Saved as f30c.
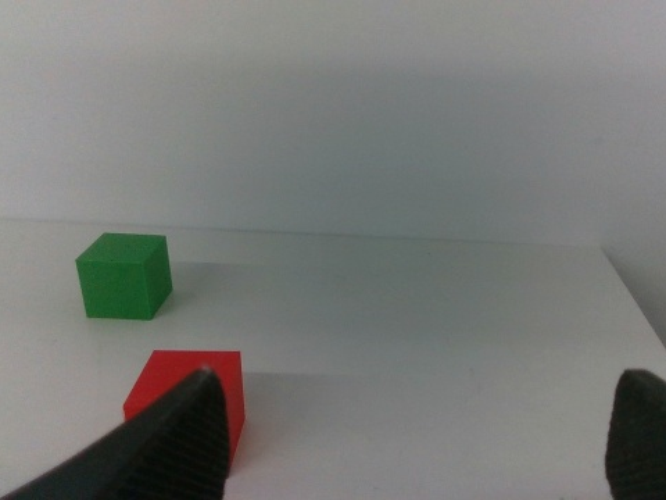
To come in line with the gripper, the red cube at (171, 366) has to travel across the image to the right.
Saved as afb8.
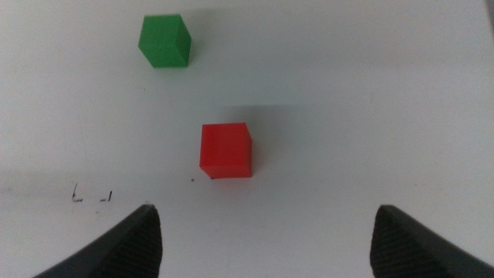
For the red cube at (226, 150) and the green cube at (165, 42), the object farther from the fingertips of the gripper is the green cube.
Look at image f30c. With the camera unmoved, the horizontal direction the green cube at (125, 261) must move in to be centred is right.
